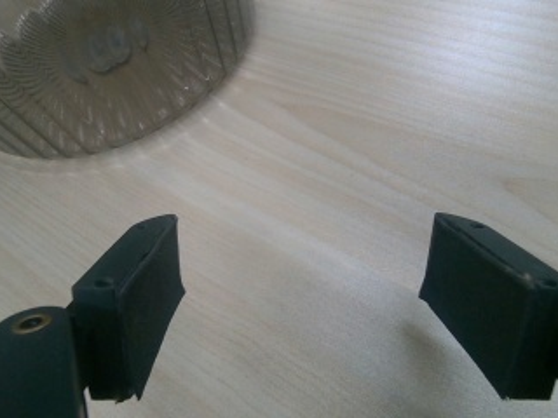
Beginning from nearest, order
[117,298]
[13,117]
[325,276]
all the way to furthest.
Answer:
[117,298]
[325,276]
[13,117]

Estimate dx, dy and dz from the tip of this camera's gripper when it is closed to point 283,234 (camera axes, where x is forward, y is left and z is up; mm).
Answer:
(29, 4, -3)

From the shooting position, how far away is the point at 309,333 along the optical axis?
0.12m

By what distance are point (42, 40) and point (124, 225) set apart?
2.88 inches

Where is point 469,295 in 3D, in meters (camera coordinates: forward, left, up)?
(0.081, -0.040, -0.018)

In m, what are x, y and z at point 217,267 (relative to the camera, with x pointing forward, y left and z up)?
(0.139, 0.023, -0.022)

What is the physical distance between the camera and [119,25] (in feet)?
0.45

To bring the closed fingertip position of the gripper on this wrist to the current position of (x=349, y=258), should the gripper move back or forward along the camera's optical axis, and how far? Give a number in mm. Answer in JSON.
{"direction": "forward", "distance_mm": 21}

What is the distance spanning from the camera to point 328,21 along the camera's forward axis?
0.20 m

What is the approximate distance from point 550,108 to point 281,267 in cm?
12.3

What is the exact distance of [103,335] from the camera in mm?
63

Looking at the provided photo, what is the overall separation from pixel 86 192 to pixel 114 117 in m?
0.04

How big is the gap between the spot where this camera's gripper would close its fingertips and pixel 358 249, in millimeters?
32

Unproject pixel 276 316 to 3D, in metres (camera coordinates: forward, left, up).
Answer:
(0.127, 0.001, -0.036)

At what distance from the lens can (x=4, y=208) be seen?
0.552 feet

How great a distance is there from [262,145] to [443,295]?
99 mm

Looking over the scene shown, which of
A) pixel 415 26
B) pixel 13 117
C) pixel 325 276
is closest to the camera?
pixel 325 276

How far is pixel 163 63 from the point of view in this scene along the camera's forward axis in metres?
0.16

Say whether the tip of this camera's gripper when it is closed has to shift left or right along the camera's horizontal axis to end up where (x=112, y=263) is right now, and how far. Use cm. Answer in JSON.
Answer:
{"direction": "left", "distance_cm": 3.7}

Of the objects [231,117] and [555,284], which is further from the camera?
[231,117]

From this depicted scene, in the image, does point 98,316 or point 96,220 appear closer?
point 98,316

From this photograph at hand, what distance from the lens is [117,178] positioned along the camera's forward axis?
0.17 meters

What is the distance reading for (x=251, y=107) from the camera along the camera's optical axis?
0.18m

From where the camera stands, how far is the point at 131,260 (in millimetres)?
72

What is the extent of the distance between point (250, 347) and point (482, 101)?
0.439 ft

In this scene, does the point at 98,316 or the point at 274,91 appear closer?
the point at 98,316
